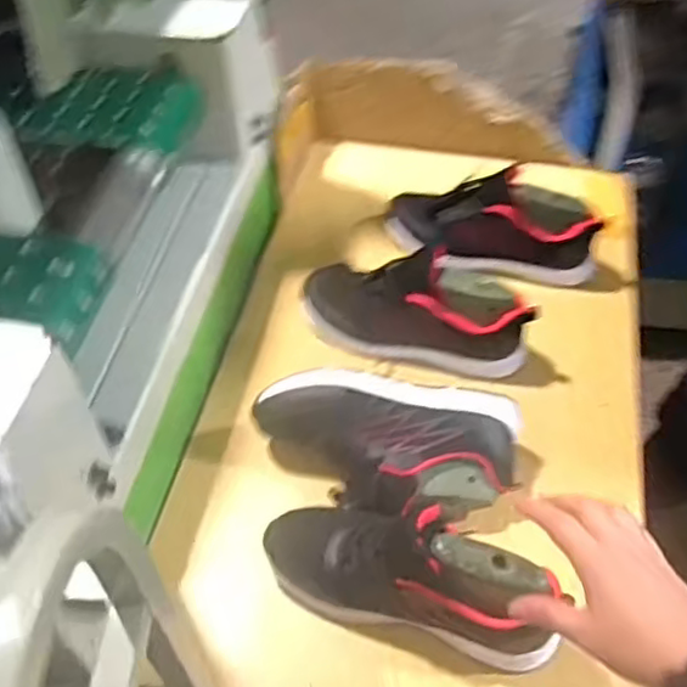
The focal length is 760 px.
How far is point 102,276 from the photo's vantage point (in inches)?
26.95

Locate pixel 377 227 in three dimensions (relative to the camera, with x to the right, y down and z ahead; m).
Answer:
(0.046, -0.156, 1.031)

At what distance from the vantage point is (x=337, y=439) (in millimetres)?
768

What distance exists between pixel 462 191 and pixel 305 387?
376 millimetres

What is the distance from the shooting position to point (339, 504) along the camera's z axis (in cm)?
79.2

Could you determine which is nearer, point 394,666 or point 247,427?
point 394,666

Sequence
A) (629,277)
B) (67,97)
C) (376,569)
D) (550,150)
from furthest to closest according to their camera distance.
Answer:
(550,150)
(629,277)
(67,97)
(376,569)

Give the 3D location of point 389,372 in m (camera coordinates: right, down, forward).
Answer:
(0.055, 0.035, 0.909)

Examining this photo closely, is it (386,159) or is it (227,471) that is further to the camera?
(386,159)

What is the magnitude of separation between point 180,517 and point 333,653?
0.218 metres

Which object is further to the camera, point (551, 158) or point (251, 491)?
point (551, 158)

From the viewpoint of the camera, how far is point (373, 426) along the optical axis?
75.0 cm

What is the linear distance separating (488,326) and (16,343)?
0.501 meters

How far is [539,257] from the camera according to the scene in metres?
0.986

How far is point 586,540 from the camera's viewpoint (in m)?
0.526

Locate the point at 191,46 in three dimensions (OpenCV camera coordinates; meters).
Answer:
(-0.165, -0.321, 0.825)

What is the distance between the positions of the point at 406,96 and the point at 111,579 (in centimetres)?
91.2

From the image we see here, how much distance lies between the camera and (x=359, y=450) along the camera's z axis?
0.750 m

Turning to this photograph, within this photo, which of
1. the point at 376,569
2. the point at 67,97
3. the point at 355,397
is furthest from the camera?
the point at 67,97

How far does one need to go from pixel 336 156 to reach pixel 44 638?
980 mm

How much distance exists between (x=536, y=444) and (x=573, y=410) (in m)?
0.066

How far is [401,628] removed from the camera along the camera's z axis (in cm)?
69.4

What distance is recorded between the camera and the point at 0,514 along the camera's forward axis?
1.533ft
